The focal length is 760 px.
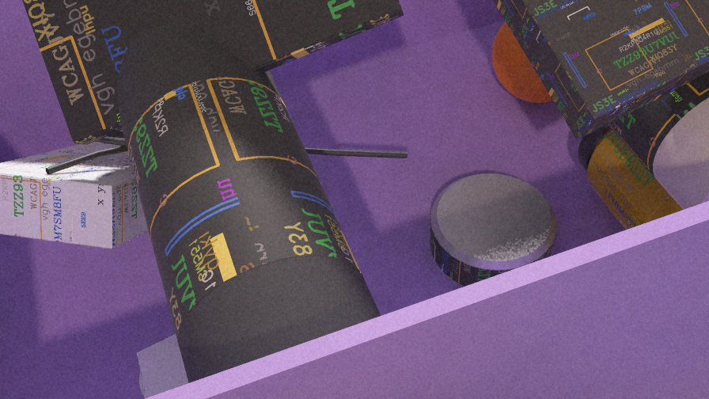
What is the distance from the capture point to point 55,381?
493 millimetres

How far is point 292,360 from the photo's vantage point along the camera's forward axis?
0.818 feet

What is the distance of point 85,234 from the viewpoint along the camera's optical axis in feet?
1.38

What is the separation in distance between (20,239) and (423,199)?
0.30 meters

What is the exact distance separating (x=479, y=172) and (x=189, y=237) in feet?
1.03

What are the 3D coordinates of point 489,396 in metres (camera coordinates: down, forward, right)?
(0.083, 0.322, 0.057)

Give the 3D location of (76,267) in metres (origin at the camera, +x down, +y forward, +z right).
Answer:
(0.049, 0.553, -0.202)

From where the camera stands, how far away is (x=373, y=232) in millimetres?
559

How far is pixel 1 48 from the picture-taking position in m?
0.56

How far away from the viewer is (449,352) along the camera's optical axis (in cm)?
28.0

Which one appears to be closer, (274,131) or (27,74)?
(274,131)

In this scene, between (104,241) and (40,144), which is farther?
(40,144)

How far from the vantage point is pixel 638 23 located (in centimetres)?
38.6

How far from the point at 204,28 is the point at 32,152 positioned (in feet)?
0.99

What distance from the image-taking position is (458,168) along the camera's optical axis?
0.60 m

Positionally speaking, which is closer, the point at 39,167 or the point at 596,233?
the point at 39,167

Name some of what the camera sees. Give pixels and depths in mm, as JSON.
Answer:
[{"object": "can", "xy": [490, 227], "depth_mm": 511}]

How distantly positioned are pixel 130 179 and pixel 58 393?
15.9cm
